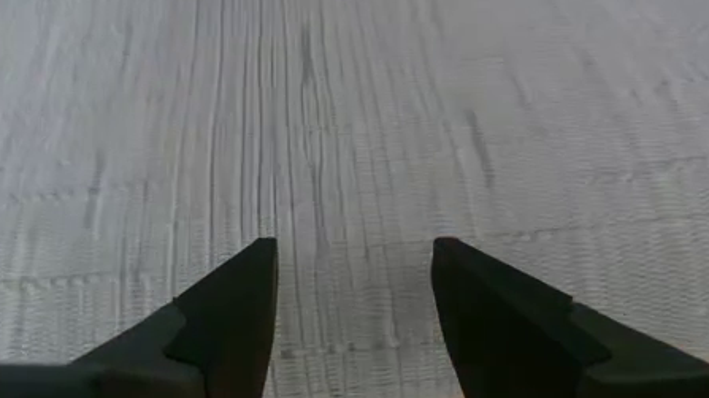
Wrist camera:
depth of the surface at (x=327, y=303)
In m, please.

0.144 m from the camera.

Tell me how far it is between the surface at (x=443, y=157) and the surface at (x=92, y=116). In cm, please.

It's about 11.5 cm.

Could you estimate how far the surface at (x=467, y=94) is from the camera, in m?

I'd estimate 0.165 m.

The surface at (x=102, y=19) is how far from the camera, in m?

Close to 0.173 m.

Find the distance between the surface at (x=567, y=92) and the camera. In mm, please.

That's 166 mm.

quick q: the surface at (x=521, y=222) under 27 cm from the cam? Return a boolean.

True

